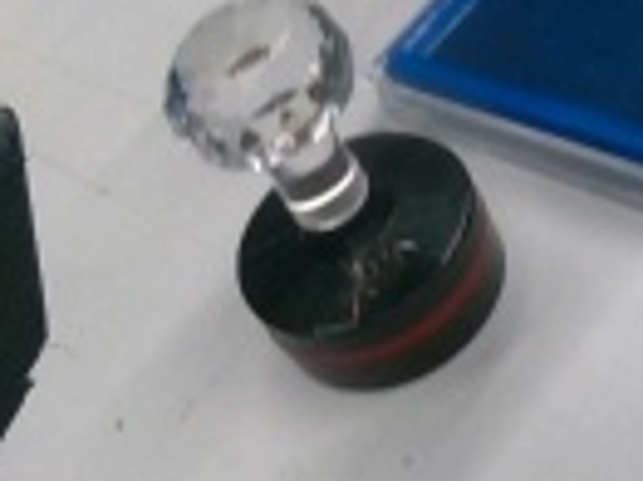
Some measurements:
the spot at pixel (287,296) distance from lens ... 0.212 m.
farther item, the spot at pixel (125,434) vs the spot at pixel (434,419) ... The spot at pixel (125,434).
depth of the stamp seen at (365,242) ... 0.208 m.
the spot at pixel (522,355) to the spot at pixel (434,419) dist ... 0.021 m.
